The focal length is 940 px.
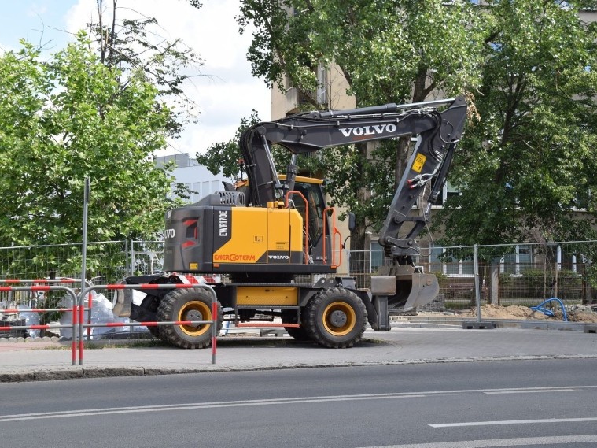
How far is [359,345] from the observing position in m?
17.0

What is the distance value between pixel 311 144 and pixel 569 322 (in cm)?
805

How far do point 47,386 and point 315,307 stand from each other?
6029 millimetres

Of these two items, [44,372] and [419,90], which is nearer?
[44,372]

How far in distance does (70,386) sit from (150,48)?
19.6 m

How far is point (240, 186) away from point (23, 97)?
20.9ft

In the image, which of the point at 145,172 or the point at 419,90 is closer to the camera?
the point at 145,172

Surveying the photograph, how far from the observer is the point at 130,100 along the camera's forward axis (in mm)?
22599

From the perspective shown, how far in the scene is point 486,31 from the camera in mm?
27709

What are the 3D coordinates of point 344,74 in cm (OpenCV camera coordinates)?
(146, -470, 2949)

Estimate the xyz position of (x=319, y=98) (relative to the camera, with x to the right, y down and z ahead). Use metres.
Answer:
(0.87, -5.16, 38.45)

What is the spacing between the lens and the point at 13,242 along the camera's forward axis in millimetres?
21080

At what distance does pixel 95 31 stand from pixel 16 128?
851 cm

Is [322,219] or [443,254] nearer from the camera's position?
[322,219]

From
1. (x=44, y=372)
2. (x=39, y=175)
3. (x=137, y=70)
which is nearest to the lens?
(x=44, y=372)

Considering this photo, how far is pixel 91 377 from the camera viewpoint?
12.1 metres

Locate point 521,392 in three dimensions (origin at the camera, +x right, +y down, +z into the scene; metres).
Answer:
(2.44, 1.84, 10.26)

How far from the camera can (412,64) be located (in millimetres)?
26347

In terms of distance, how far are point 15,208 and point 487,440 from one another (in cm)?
1592

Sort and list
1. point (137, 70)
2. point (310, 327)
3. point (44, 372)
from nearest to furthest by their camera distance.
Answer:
point (44, 372) < point (310, 327) < point (137, 70)

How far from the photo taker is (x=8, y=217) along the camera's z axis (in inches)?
822

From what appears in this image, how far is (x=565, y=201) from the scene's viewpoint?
29705mm

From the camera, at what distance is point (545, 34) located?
28519 mm
